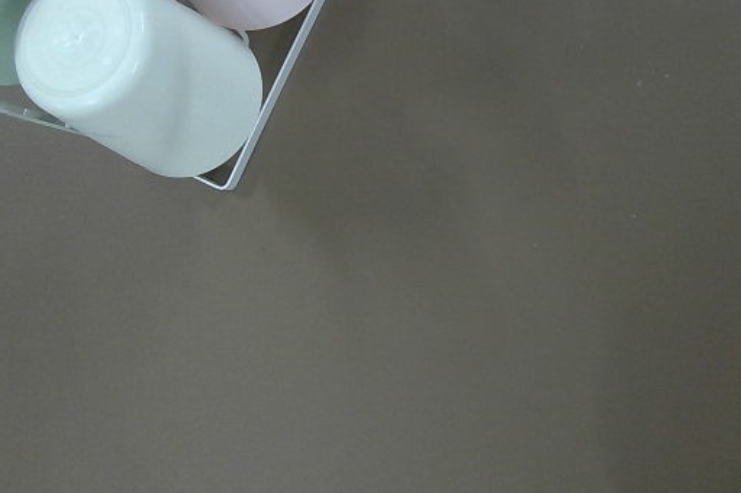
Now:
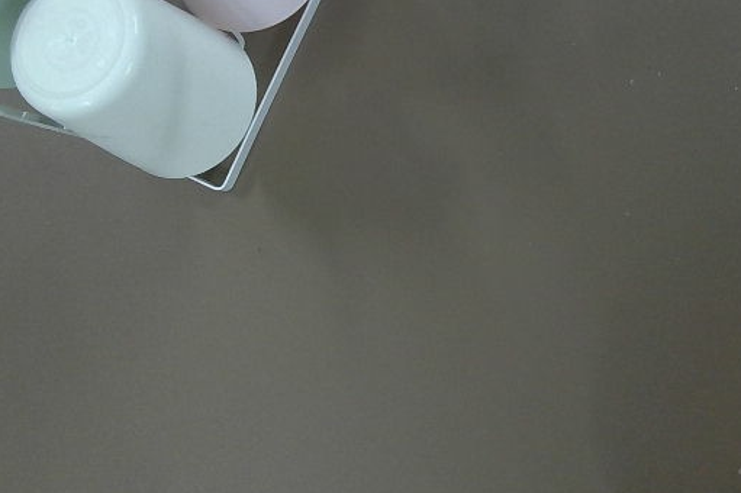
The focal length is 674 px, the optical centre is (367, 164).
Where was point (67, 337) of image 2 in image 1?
[68, 336]
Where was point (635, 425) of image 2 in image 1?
[640, 428]
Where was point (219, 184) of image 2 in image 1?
[223, 184]
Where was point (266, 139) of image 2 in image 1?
[270, 138]
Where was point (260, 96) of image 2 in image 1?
[264, 95]
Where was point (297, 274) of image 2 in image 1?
[301, 274]
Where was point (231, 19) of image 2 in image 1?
[236, 17]
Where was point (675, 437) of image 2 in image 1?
[680, 440]
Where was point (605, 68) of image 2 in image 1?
[612, 69]
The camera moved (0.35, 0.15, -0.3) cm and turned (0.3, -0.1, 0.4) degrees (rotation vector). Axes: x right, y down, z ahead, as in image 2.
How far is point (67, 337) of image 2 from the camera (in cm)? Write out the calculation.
Same point in image 1: (68, 336)
Lens distortion: small
Without the rotation = (68, 336) rotated by (-0.3, 0.1, -0.4) degrees = (70, 342)
Disparity in y = 342 - 337 = 5 px, too small to triangulate
Depth by eye ≈ 39.6 cm
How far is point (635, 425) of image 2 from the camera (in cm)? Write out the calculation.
Same point in image 1: (640, 428)
Lens distortion: small
Without the rotation = (640, 428) rotated by (-0.3, 0.1, -0.4) degrees = (644, 430)
Disparity in x = 644 - 635 = 9 px, too small to triangulate
Depth by eye ≈ 36.0 cm
